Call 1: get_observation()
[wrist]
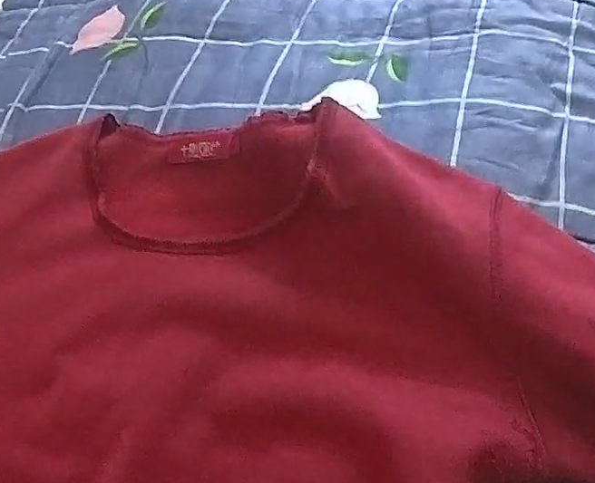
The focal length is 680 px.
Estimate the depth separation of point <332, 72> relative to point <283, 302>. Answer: By about 4.0 inches.
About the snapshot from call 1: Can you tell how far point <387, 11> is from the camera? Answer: Roughly 20.0 inches.
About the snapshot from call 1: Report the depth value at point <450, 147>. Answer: Approximately 16.4 inches.
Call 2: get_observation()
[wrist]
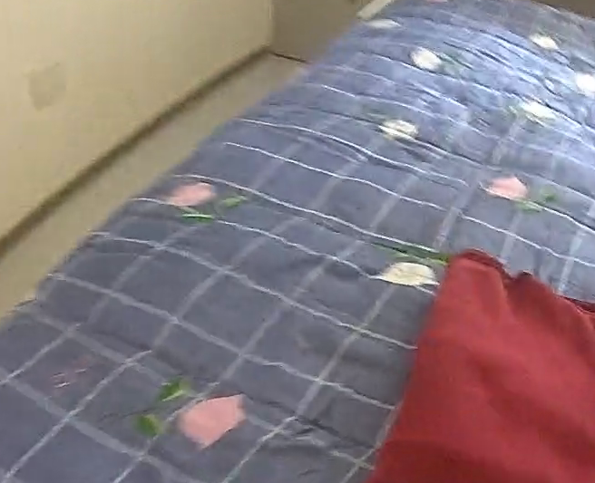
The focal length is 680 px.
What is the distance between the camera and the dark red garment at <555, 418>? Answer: It's roughly 17.6 inches from the lens.
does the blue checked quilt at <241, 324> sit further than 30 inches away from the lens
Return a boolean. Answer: False
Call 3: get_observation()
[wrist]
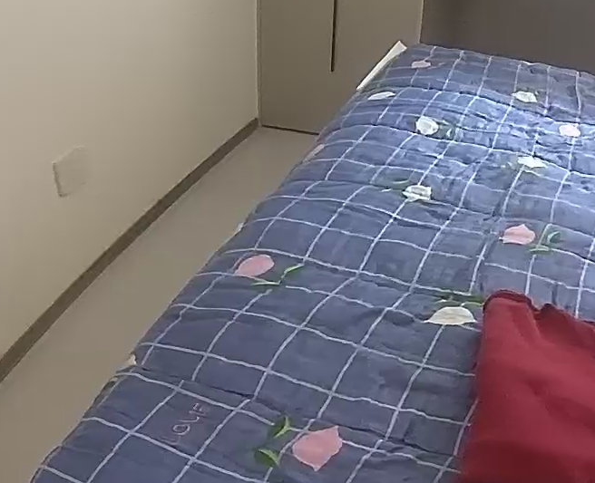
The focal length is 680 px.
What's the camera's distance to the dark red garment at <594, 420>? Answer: Looks like 21.8 inches.
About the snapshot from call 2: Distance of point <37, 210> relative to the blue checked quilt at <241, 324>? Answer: Just about 45.5 inches.
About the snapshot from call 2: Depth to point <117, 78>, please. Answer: It's 65.6 inches away.
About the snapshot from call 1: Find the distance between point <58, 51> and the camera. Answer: 21.2 inches from the camera.
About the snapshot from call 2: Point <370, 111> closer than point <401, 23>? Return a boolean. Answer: True
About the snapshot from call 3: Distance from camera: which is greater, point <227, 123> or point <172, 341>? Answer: Point <227, 123>, it's more distant.
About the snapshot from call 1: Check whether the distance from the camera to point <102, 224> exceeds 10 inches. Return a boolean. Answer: True
